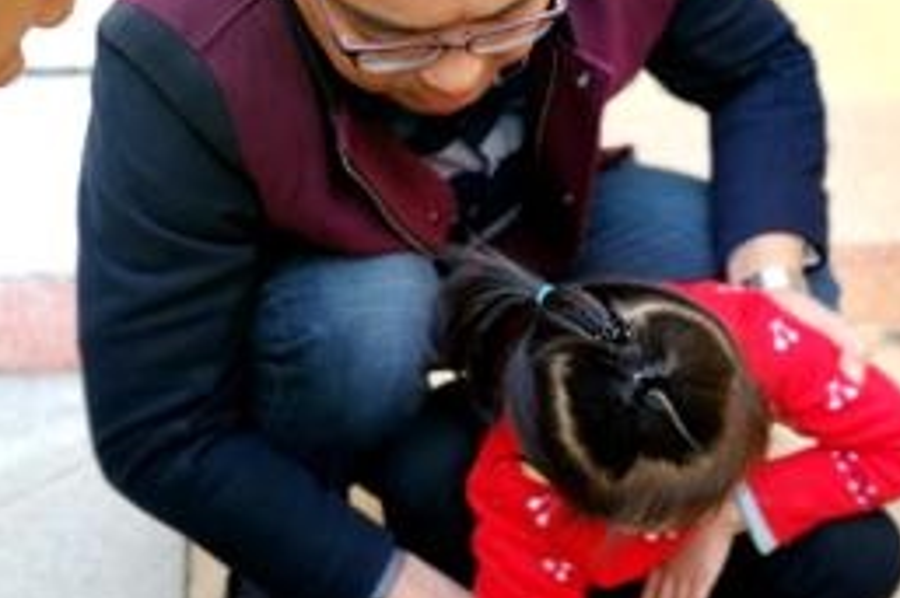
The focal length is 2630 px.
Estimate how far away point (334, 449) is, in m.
2.250
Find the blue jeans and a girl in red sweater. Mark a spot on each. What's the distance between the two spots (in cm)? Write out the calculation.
Blue jeans: pixel (386, 316), depth ~ 216.6 cm
Girl in red sweater: pixel (663, 515), depth ~ 202.0 cm
Offset across the image ~ 27.0 cm
Depth offset = 216.6 - 202.0 = 14.6 cm
Distance = sqrt(offset across the image**2 + depth offset**2) = sqrt(27.0**2 + 14.6**2) = 30.7 cm
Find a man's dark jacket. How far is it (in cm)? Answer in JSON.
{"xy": [344, 176], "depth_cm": 210.4}
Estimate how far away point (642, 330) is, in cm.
201.9
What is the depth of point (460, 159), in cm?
220.3
